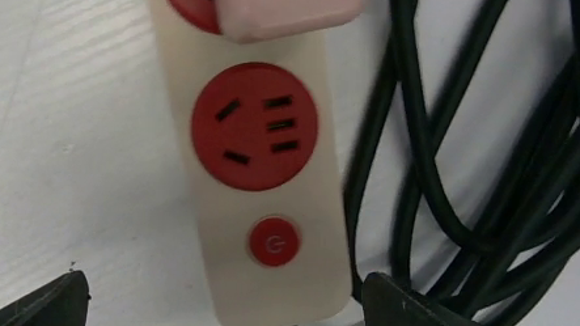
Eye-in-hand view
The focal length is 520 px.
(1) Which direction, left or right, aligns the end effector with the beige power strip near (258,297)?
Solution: From the hand's current position, the beige power strip near (258,297) is to the right.
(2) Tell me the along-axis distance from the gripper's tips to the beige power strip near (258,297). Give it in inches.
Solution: To be level with the beige power strip near (258,297), the gripper must still advance 0.5 in.
